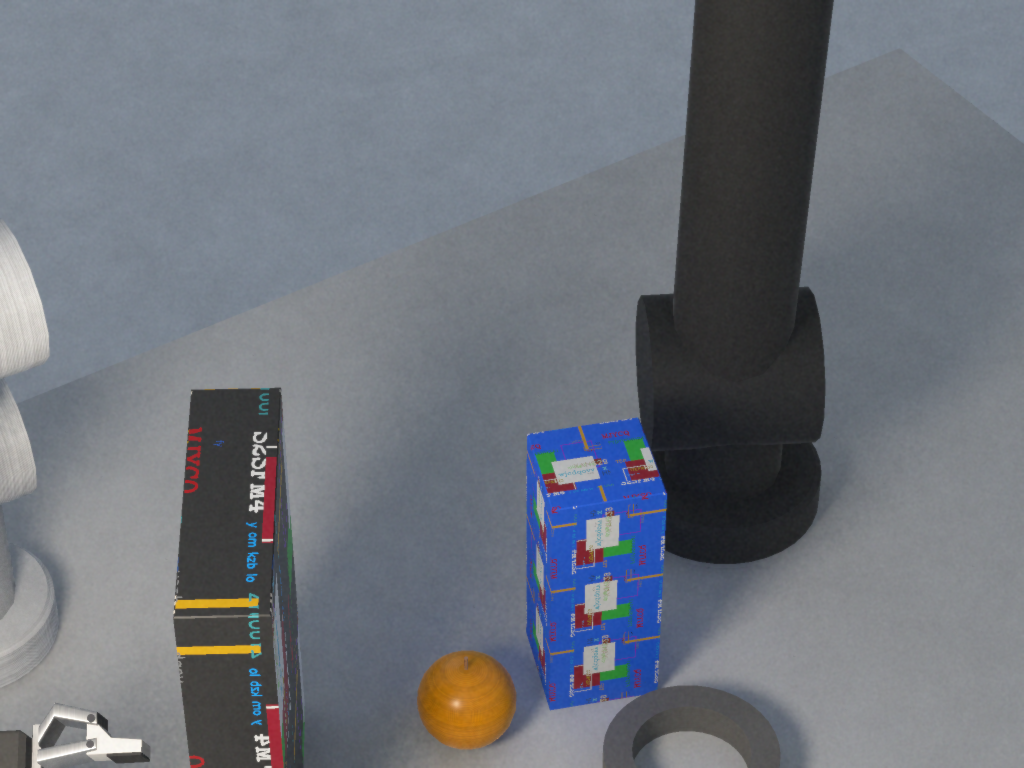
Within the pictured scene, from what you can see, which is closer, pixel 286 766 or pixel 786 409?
pixel 286 766

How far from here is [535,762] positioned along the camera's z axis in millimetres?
1846

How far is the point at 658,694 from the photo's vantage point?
73.13 inches

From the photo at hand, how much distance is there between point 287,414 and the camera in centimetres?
209.5

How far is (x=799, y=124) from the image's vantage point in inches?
68.22

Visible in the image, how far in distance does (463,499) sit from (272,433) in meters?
0.39

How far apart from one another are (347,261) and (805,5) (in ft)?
6.67

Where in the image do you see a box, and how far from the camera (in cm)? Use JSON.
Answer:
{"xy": [594, 562], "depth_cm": 179.5}

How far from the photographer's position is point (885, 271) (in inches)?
87.24

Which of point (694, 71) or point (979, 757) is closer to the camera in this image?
point (694, 71)

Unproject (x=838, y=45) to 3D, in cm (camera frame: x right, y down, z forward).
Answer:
(45.7, -47.4, 400.5)

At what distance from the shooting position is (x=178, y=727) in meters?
1.87

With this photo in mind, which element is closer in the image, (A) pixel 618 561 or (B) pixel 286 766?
(B) pixel 286 766

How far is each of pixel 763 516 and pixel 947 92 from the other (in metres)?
0.57

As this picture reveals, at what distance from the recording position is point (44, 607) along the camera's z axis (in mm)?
1902

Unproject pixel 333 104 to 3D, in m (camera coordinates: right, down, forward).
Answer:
(-0.244, -0.382, 3.903)

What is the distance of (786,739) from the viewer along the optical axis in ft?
6.10

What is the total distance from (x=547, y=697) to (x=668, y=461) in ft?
0.67
